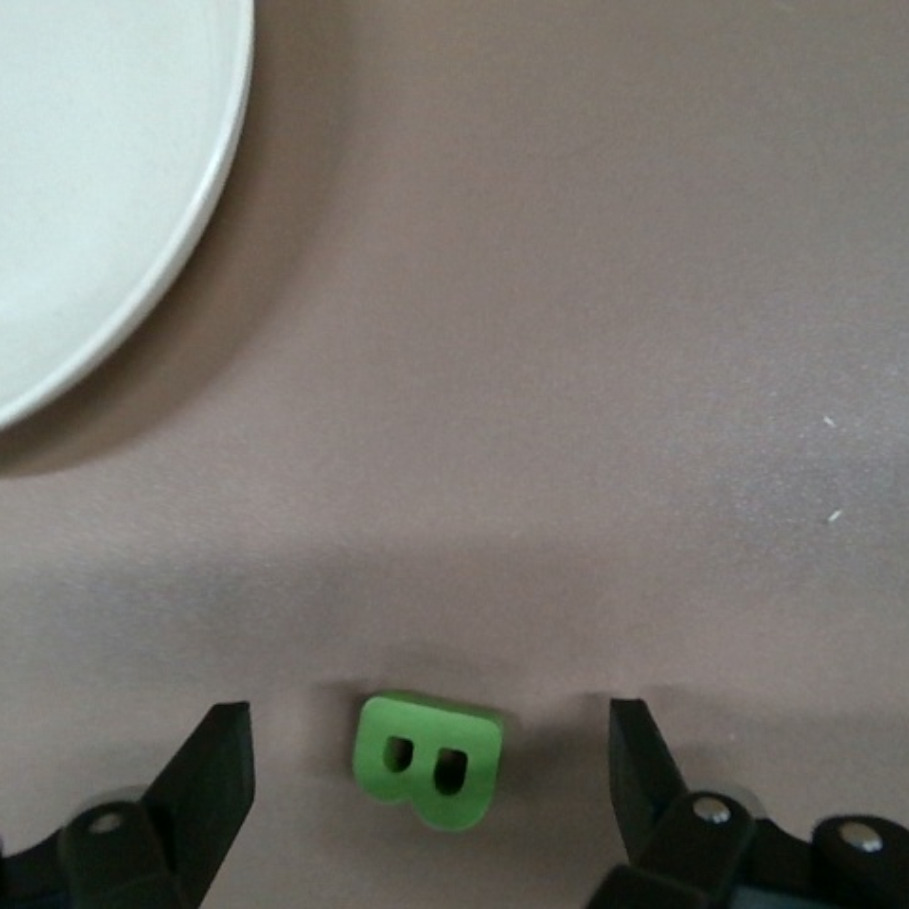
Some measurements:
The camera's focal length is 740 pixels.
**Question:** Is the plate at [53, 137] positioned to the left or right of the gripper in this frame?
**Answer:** left

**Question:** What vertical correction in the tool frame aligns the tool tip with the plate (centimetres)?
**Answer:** up 14.0

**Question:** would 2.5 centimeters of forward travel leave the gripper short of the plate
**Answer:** yes

